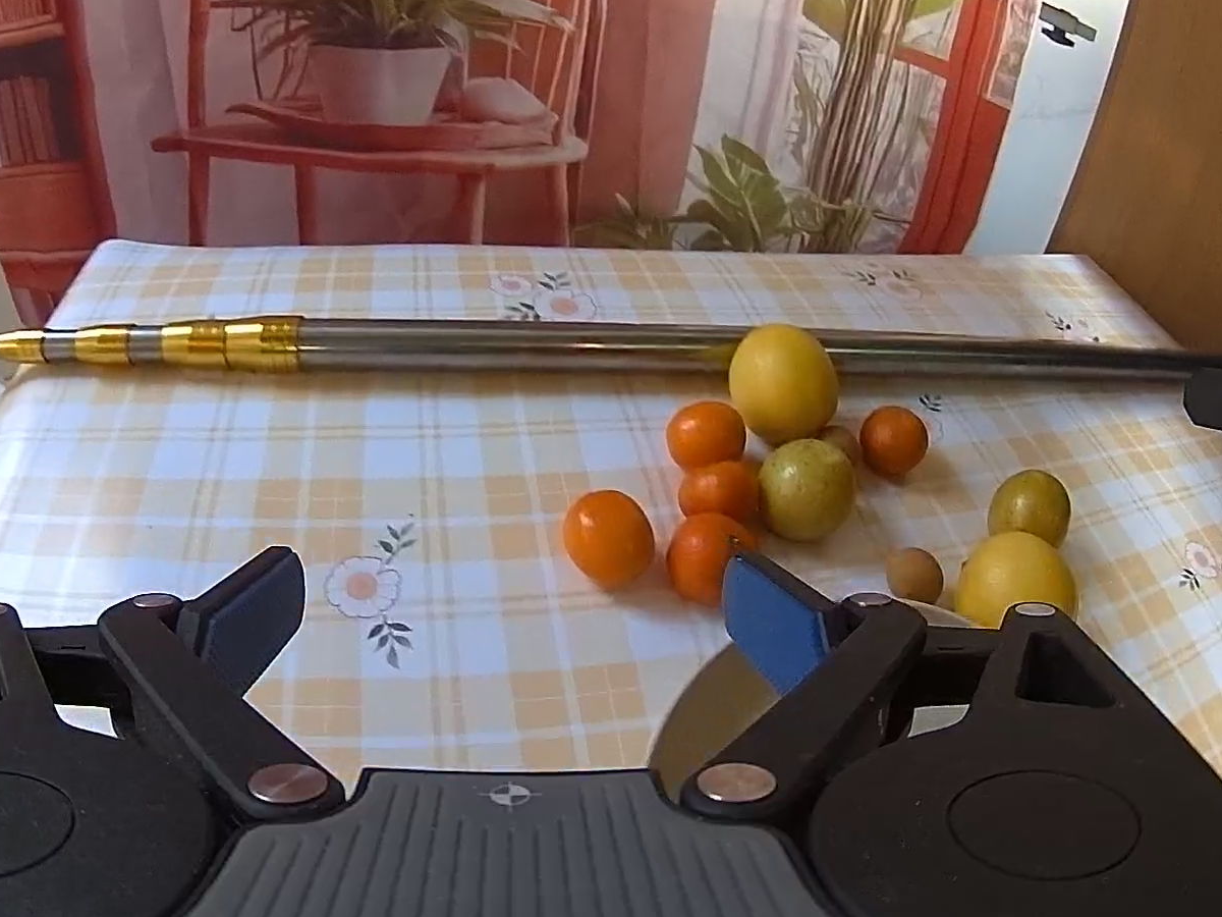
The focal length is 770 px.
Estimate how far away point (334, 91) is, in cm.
73.0
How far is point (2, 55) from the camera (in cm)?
65.7
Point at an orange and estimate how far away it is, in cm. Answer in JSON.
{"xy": [607, 533], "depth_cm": 30.0}
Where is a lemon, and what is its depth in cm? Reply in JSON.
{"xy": [782, 376], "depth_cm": 35.8}
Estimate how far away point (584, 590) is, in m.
0.31
